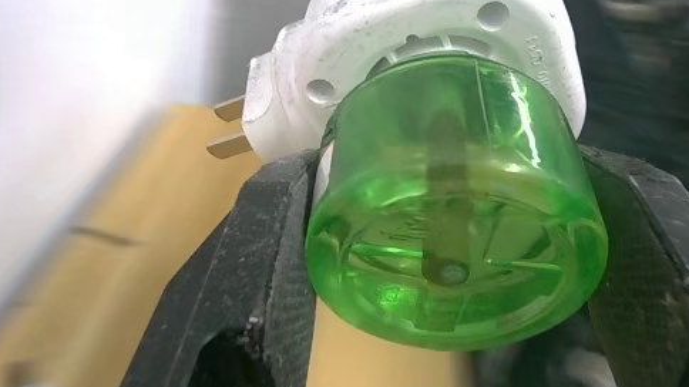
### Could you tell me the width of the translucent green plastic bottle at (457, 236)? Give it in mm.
around 39 millimetres

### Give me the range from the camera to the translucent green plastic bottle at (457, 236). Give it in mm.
around 75 millimetres

